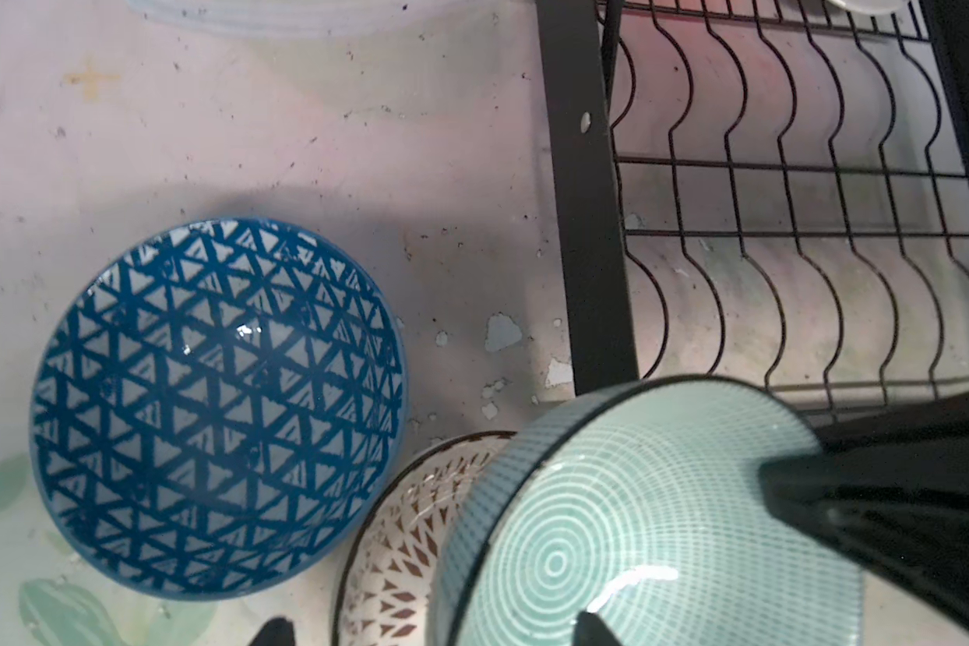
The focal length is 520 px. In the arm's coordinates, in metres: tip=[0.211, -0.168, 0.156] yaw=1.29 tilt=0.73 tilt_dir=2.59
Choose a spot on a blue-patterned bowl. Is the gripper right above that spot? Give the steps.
Blue-patterned bowl: pixel (222, 386)
Going straight down, the gripper lands at: (424, 613)
Error right in the picture ≈ -0.058 m
Error up in the picture ≈ 0.054 m
Picture right, in the arm's axes = (cos(yaw), sin(yaw)) = (cos(1.29), sin(1.29)) = (0.277, 0.961)
Picture up, in the arm's axes = (-sin(yaw), cos(yaw)) = (-0.961, 0.277)
Move = error right × picture right + error up × picture up = -0.058 × (0.277, 0.961) + 0.054 × (-0.961, 0.277) = (-0.068, -0.041) m
Goal = tip + move = (0.211, -0.168) + (-0.068, -0.041) = (0.143, -0.209) m
Length of the move = √((-0.068)² + (-0.041)²) = 0.079 m
Lined up (within 0.02 m)? 0.079 ≥ 0.02, so no
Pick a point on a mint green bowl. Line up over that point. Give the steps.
Mint green bowl: pixel (616, 520)
Going straight down, the gripper lands at: (424, 613)
Error right in the picture ≈ 0.059 m
Error up in the picture ≈ 0.011 m
Picture right, in the arm's axes = (cos(yaw), sin(yaw)) = (cos(1.29), sin(1.29)) = (0.277, 0.961)
Picture up, in the arm's axes = (-sin(yaw), cos(yaw)) = (-0.961, 0.277)
Move = error right × picture right + error up × picture up = 0.059 × (0.277, 0.961) + 0.011 × (-0.961, 0.277) = (0.006, 0.060) m
Goal = tip + move = (0.211, -0.168) + (0.006, 0.060) = (0.217, -0.108) m
Length of the move = √(0.006² + 0.060²) = 0.060 m
Lined up before moving (within 0.02 m)? 0.060 ≥ 0.02, so no
